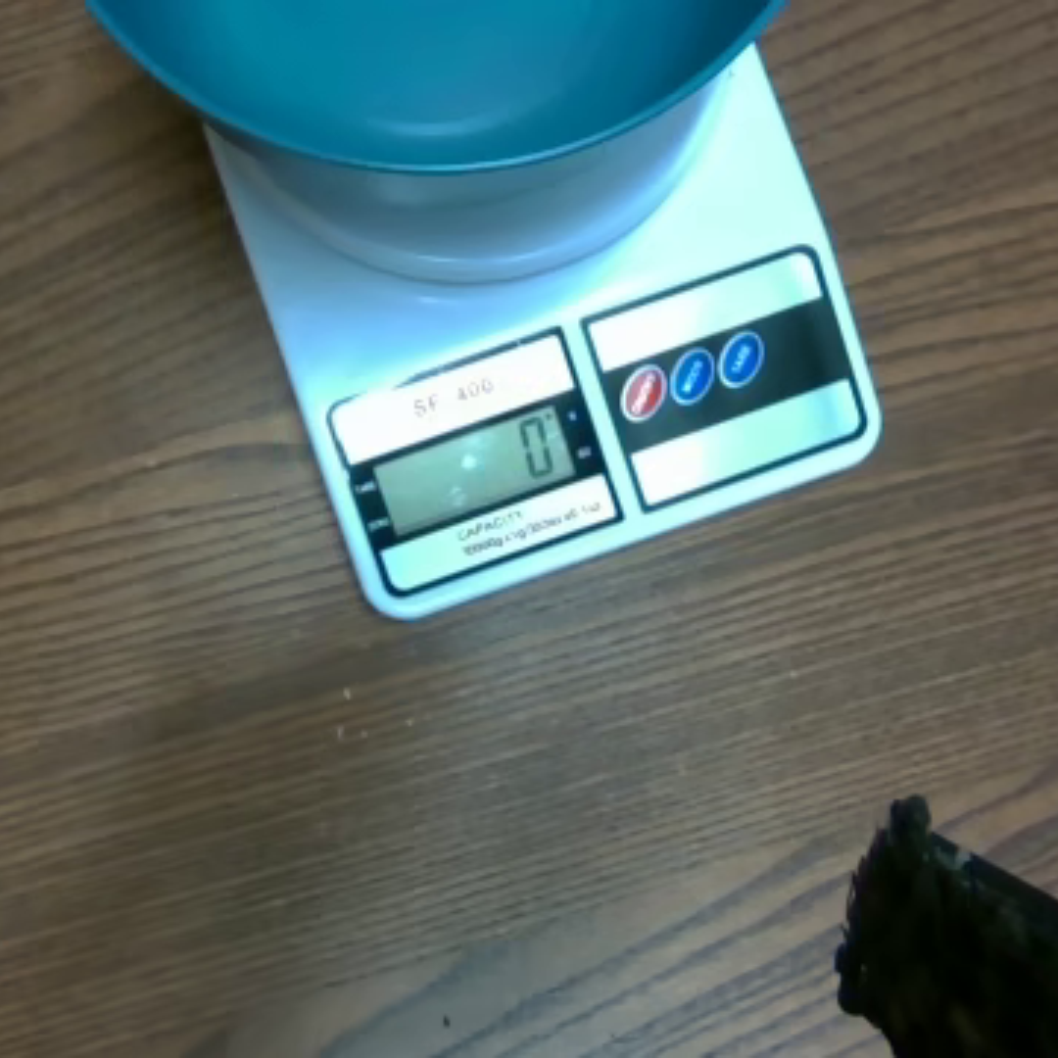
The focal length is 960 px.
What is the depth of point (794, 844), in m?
0.27
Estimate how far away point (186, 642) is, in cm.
27.5
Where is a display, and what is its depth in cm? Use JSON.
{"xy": [504, 459], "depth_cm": 25.9}
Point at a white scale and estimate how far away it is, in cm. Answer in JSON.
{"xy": [586, 401], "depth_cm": 26.0}
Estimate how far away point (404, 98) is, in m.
0.25
